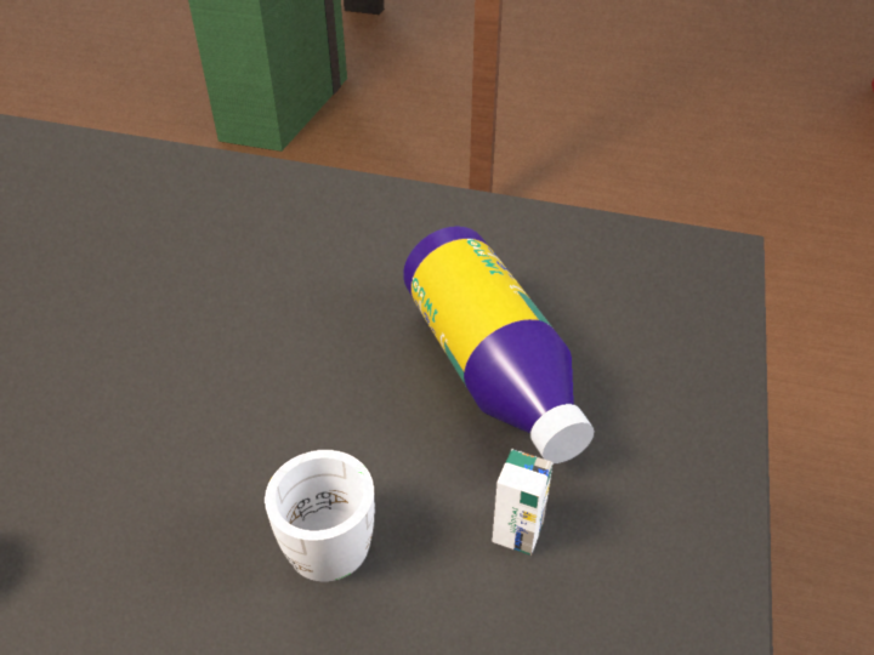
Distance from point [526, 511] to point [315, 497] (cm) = 10.8cm
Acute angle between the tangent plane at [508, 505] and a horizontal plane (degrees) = 90°
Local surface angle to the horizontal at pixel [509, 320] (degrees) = 5°
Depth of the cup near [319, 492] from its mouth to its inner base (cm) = 3.8cm
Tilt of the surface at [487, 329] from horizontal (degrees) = 29°
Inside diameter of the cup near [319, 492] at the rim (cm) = 4.1cm
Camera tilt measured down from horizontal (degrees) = 42°
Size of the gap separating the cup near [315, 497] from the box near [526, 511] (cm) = 5.7cm
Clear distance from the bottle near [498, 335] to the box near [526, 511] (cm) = 2.0cm
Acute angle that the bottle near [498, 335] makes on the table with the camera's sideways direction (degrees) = 68°
